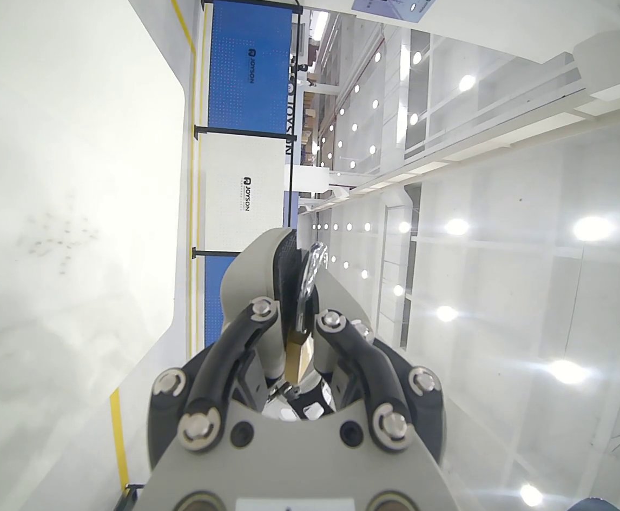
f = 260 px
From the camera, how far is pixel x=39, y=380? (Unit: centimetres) About 24.4 cm.
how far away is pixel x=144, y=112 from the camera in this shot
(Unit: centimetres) The depth is 41.4 cm.
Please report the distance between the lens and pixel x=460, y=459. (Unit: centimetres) Close to 684.9 cm.
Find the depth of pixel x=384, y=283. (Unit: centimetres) That's 1010.8 cm.
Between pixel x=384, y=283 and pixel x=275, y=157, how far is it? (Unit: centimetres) Best guess: 809.3 cm.
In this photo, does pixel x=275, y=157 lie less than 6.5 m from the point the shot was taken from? yes
